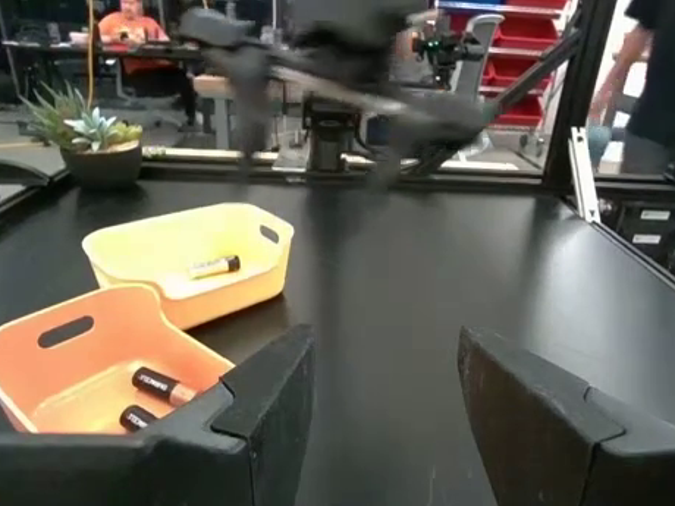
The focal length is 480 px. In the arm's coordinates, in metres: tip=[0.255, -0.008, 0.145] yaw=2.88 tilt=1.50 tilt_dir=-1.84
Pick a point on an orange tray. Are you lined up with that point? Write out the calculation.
Orange tray: at (63, 365)
Where the gripper would land if it went straight down: below the image
Gap right in the image ≈ -0.183 m
Gap up in the image ≈ 0.152 m
Image right, in the arm's axes = (cos(yaw), sin(yaw)) = (cos(2.88), sin(2.88)) = (-0.966, 0.259)
Image up, in the arm's axes = (-sin(yaw), cos(yaw)) = (-0.259, -0.966)
Move = gap right * image right + gap up * image up = -0.183 * (-0.966, 0.259) + 0.152 * (-0.259, -0.966) = (0.137, -0.194) m
New position = tip + move = (0.255, -0.008) + (0.137, -0.194) = (0.392, -0.202) m
Distance to move = sqrt(0.137^2 + (-0.194)^2) = 0.237 m
Lined up (within 0.02 m)? 0.237 >= 0.02, so no
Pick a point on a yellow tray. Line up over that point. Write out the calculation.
Yellow tray: at (188, 247)
Where the gripper would land if it went straight down: below the image
Gap right in the image ≈ -0.155 m
Gap up in the image ≈ 0.324 m
Image right, in the arm's axes = (cos(yaw), sin(yaw)) = (cos(2.88), sin(2.88)) = (-0.966, 0.259)
Image up, in the arm's axes = (-sin(yaw), cos(yaw)) = (-0.259, -0.966)
Move = gap right * image right + gap up * image up = -0.155 * (-0.966, 0.259) + 0.324 * (-0.259, -0.966) = (0.066, -0.353) m
New position = tip + move = (0.255, -0.008) + (0.066, -0.353) = (0.321, -0.361) m
Distance to move = sqrt(0.066^2 + (-0.353)^2) = 0.359 m
Lined up before moving (within 0.02 m)? 0.359 >= 0.02, so no
